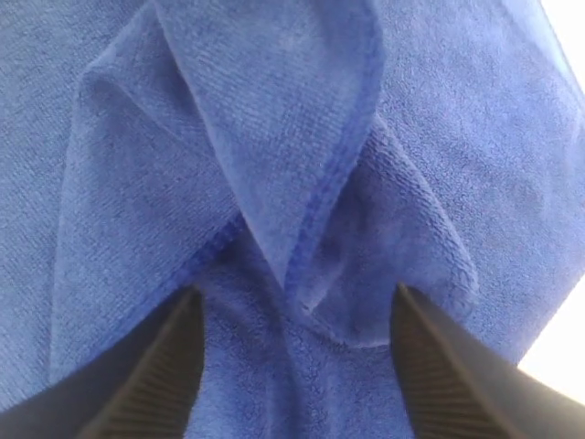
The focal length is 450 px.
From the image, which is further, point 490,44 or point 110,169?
point 490,44

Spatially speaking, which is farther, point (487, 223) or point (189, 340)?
point (487, 223)

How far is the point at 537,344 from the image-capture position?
200 millimetres

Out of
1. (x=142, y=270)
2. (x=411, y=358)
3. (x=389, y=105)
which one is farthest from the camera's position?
(x=389, y=105)

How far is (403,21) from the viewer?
0.600 feet

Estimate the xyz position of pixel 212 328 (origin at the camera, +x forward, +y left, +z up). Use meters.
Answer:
(0.146, 0.025, -0.042)

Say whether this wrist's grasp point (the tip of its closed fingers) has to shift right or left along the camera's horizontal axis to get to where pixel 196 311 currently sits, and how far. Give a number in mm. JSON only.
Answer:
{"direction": "left", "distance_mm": 27}

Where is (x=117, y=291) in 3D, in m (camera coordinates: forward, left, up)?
(0.135, 0.052, -0.027)

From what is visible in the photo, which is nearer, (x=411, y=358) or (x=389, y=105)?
(x=411, y=358)

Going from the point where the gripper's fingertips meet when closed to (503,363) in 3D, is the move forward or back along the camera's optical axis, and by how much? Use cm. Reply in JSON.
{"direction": "back", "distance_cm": 3.9}

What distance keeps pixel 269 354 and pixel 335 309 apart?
2.7cm

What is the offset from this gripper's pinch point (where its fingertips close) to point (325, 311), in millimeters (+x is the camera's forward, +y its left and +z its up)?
(36, -10, -7)

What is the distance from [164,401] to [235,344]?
0.176ft

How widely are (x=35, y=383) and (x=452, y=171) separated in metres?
0.165

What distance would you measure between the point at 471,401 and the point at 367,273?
81 mm

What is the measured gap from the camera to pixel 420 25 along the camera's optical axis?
186 mm

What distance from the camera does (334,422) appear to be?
0.157 meters

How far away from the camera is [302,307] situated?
14.6 centimetres

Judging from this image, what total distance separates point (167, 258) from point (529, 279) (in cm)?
15.4

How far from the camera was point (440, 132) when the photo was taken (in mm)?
187

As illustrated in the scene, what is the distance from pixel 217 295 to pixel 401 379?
0.209 feet

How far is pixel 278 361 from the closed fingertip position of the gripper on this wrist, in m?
0.040

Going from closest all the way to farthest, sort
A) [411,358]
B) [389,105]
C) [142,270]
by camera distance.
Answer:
[411,358] → [142,270] → [389,105]

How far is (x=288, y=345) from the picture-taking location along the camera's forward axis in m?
0.154

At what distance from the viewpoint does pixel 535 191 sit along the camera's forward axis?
202 mm

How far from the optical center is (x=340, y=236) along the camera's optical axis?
0.155 m

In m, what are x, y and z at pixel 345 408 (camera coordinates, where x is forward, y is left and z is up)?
(0.160, -0.019, -0.074)
